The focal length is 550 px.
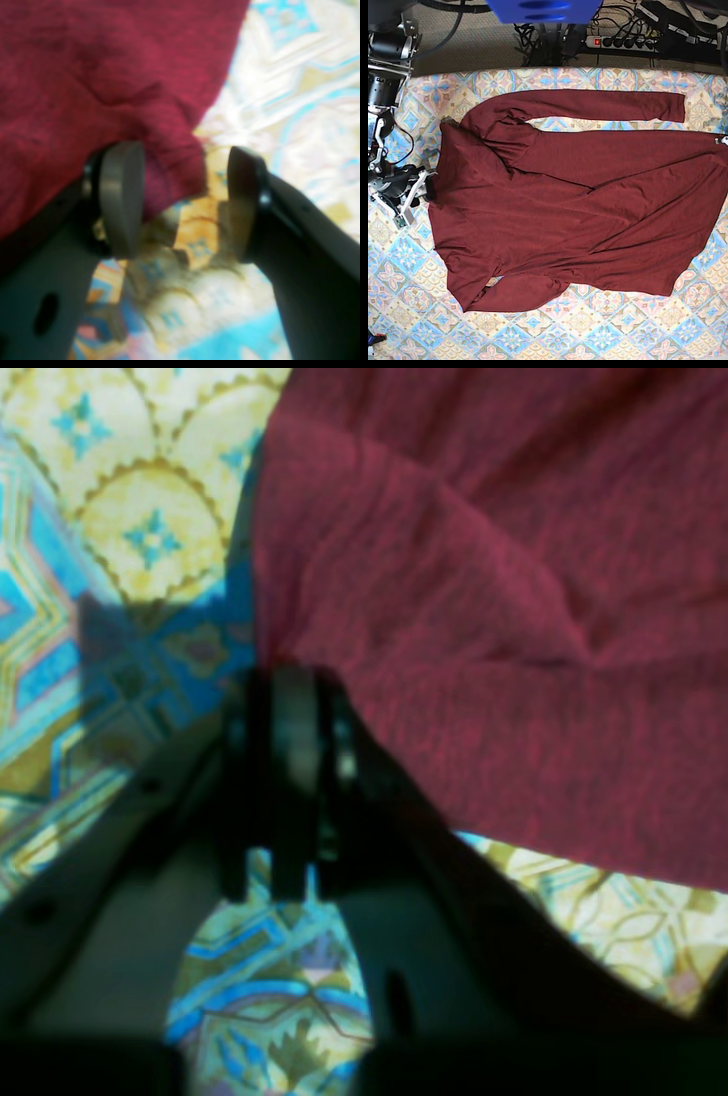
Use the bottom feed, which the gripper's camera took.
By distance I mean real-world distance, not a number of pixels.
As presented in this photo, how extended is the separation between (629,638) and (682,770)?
3.4 cm

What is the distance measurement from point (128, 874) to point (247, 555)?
84mm

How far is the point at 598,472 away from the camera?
0.401 ft

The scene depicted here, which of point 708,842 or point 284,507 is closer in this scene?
point 284,507

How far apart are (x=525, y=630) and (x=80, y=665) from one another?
4.07 inches

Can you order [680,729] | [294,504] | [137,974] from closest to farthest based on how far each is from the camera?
[137,974] → [294,504] → [680,729]

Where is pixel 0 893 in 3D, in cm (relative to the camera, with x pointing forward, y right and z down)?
(13.6, -9.9, 4.4)

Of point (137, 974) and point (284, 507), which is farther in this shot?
point (284, 507)

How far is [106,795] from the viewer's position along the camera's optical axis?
0.133 meters

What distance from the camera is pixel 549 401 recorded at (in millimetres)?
120

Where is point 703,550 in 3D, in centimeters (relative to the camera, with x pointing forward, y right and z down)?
(12.9, 7.2, -3.9)

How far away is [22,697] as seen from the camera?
12.7cm

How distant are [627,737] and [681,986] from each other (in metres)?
0.076

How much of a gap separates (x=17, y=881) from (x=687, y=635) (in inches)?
6.86

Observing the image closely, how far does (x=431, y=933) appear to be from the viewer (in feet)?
0.230

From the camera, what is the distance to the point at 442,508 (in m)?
0.116

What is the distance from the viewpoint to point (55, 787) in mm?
132

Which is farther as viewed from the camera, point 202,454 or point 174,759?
point 202,454

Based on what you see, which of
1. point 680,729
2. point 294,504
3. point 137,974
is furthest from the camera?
point 680,729

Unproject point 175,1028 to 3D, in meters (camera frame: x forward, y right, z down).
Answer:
(0.150, -0.054, 0.085)

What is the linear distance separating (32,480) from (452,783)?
11.9 cm

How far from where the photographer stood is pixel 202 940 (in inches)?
5.72

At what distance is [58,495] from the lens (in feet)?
0.389
